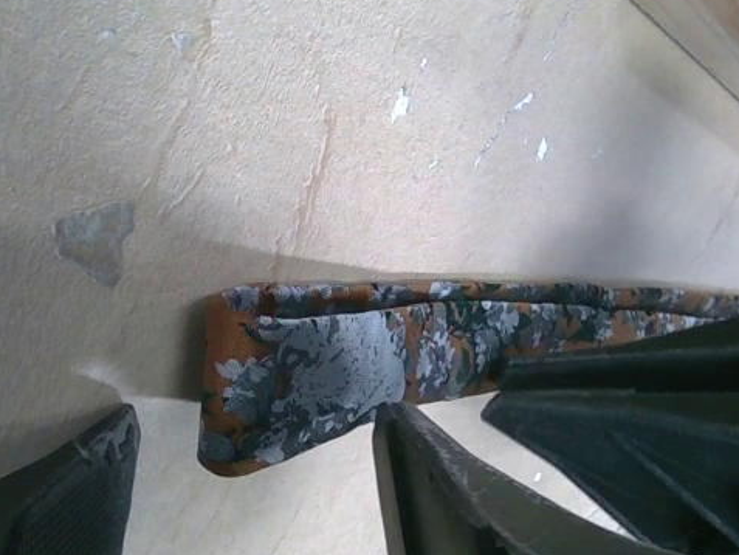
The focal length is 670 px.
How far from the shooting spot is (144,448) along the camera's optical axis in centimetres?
15.1

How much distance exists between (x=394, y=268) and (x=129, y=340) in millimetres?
81

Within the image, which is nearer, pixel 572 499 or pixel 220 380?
pixel 220 380

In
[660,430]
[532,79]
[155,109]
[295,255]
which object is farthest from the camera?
[532,79]

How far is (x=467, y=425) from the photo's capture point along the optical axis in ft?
0.833

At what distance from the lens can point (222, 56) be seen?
0.133 meters

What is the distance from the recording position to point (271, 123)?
14.7 cm

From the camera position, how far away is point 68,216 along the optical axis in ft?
0.397

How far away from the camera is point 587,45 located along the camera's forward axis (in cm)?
22.4

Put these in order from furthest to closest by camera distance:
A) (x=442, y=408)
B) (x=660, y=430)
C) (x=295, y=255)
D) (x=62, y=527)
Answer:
(x=442, y=408), (x=660, y=430), (x=295, y=255), (x=62, y=527)

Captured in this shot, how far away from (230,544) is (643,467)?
121 millimetres

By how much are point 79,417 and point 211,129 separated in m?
0.067

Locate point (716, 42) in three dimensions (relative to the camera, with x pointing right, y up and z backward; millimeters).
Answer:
(121, 82, -250)

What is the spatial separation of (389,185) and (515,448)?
15.7 centimetres

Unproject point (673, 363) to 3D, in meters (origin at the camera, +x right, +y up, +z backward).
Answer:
(0.085, -0.025, -0.196)

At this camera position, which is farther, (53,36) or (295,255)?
(295,255)

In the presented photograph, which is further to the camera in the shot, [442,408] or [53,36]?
[442,408]

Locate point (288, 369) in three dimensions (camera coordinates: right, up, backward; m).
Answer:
(-0.019, -0.021, -0.151)

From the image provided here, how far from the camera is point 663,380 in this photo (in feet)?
0.653

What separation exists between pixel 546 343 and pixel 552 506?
0.156 meters

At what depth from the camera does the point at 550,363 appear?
211 mm

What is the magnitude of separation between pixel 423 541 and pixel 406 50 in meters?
0.114

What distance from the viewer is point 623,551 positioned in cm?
7.3
